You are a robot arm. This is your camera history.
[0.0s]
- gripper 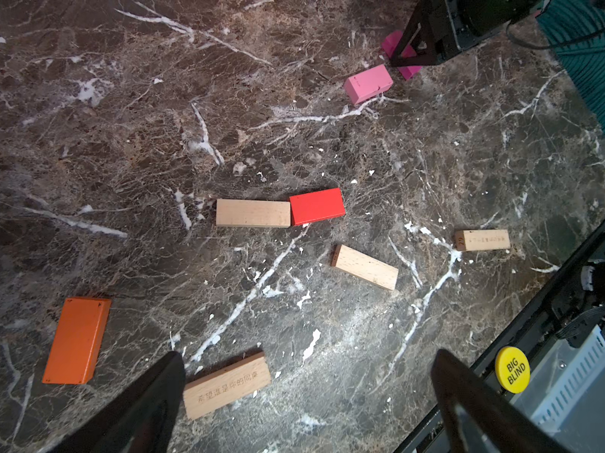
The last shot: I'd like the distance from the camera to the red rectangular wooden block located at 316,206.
27.9 centimetres.
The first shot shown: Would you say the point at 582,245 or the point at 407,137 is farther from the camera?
The point at 582,245.
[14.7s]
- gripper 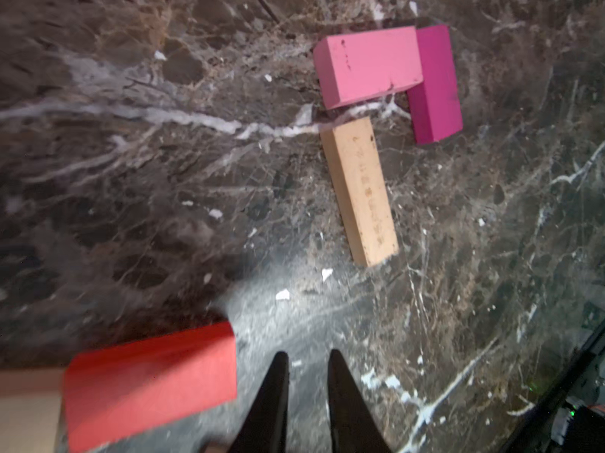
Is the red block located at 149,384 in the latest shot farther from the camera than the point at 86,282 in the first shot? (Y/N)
N.
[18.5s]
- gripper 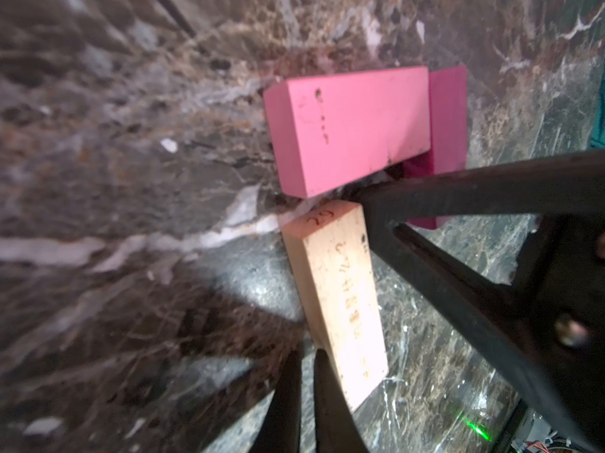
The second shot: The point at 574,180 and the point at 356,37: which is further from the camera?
The point at 574,180.
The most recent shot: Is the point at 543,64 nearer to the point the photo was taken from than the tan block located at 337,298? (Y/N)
N.
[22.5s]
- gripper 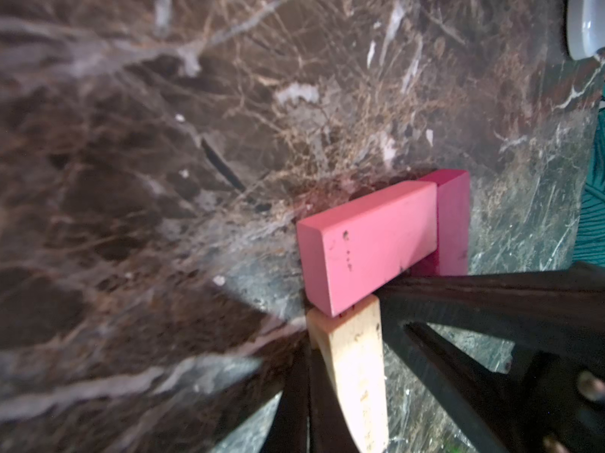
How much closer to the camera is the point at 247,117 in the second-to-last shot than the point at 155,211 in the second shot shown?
3.8 centimetres.
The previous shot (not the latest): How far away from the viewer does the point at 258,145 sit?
7.5 centimetres.
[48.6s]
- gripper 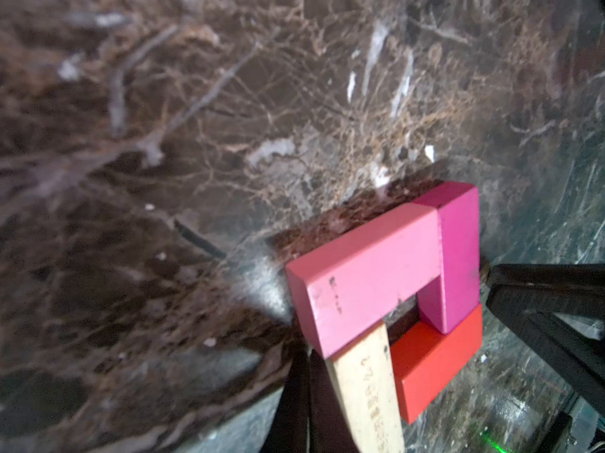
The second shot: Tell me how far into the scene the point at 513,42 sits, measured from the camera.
20.2 centimetres.
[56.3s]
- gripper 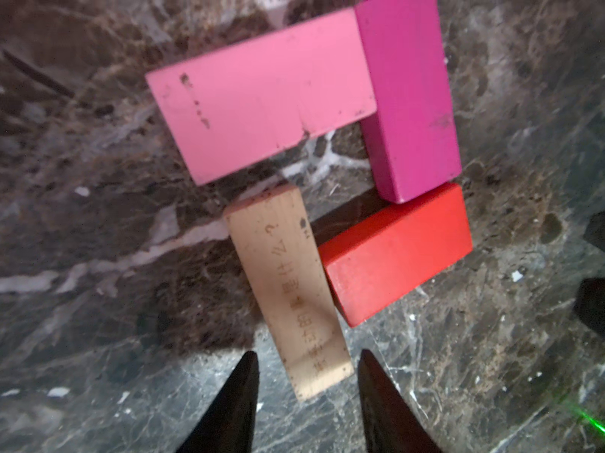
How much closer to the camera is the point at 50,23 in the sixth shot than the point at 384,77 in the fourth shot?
2.9 centimetres.
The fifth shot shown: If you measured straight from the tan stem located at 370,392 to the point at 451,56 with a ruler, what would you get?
13.3 centimetres.
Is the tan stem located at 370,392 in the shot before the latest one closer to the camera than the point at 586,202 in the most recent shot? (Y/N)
Y.
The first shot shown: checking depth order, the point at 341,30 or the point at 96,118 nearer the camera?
The point at 96,118.
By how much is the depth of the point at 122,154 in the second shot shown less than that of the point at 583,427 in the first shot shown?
23.5 centimetres.
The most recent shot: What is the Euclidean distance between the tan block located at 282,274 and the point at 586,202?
17.7 centimetres.
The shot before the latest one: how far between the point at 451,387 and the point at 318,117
18.2 centimetres.
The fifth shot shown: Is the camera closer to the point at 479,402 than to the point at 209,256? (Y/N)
N.
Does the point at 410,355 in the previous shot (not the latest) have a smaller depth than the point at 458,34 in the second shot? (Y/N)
Y.
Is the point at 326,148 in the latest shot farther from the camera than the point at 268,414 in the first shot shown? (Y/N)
N.
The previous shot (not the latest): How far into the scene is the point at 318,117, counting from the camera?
8.1 centimetres.
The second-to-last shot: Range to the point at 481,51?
11.4 centimetres.
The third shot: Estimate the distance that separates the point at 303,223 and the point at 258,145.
2.7 centimetres.
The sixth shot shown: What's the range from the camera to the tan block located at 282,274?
8.6 centimetres.
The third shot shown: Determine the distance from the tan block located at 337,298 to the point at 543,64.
24.1 centimetres.
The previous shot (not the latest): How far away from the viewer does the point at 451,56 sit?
10.5 centimetres.
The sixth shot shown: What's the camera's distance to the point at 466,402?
15.2 centimetres.
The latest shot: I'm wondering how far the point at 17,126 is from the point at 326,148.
9.1 centimetres.
